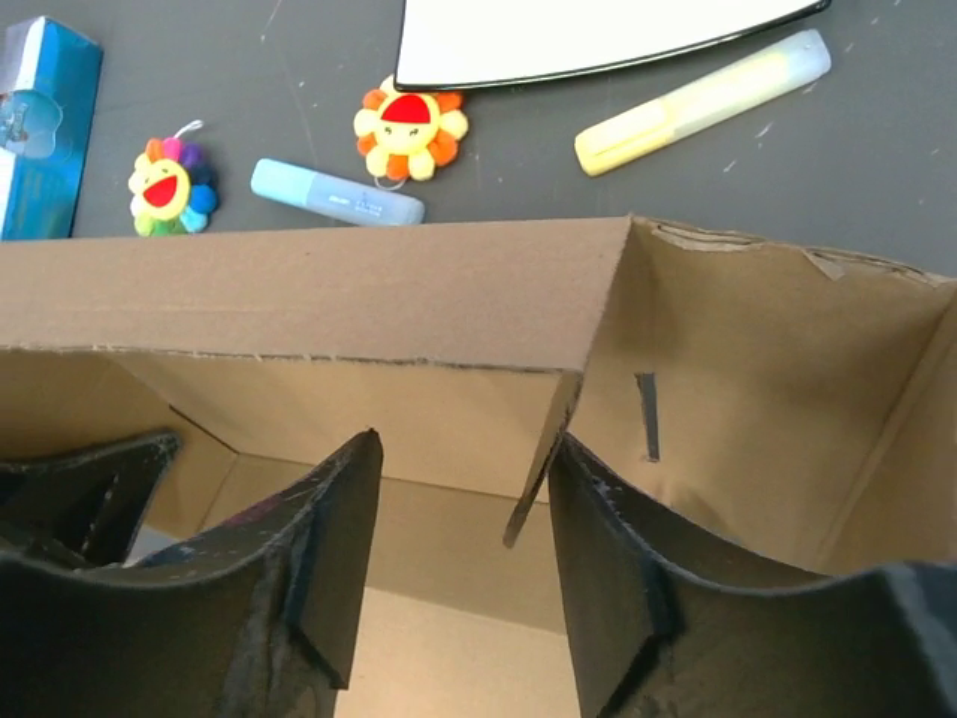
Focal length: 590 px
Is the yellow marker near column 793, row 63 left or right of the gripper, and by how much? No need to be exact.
0.15 m to the right.
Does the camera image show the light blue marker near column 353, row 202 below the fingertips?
No.
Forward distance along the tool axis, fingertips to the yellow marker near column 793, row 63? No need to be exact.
0.20 m.
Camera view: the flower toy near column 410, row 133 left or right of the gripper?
Left.
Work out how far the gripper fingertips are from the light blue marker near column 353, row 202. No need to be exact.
0.23 m.
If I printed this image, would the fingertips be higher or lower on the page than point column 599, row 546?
Higher.
